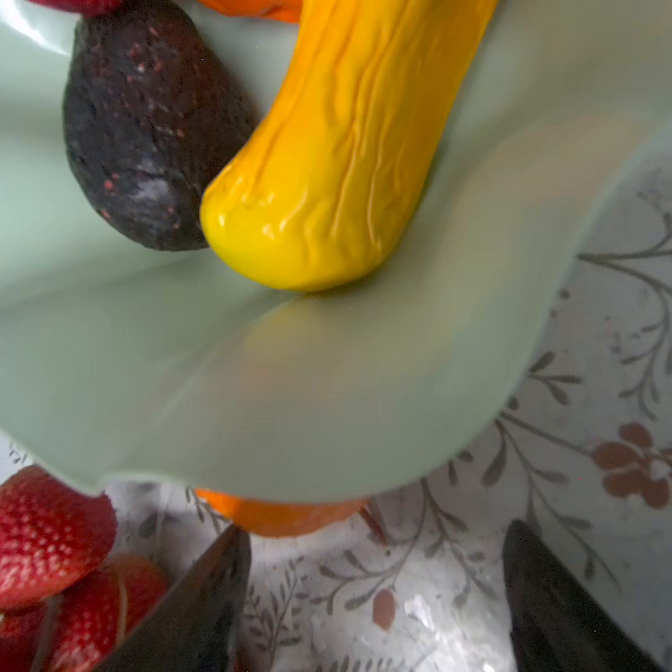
### To approach the yellow-orange gourd located at x=309, y=206 from the side away from the avocado located at x=157, y=110, do I come in from the right or left, in the camera view?
A: right B: left
A

### In standard image coordinates, where y grows downward, which of the red fruit located at x=37, y=542 or the avocado located at x=157, y=110 has the smaller y value?
A: the red fruit B: the avocado
B

### True or false: from the camera, it is false that the red fruit located at x=37, y=542 is right of the yellow-orange gourd located at x=309, y=206?
A: true B: false
A

### Which side of the avocado located at x=157, y=110, left or right in the camera view, faces away from the red fruit located at x=37, y=542?
A: right B: left
A

### To drag a selection box from the center of the red fruit located at x=37, y=542 to the center of the yellow-orange gourd located at x=309, y=206 in top-origin pixel coordinates, would the y displacement be negative or positive?
A: positive B: negative
B

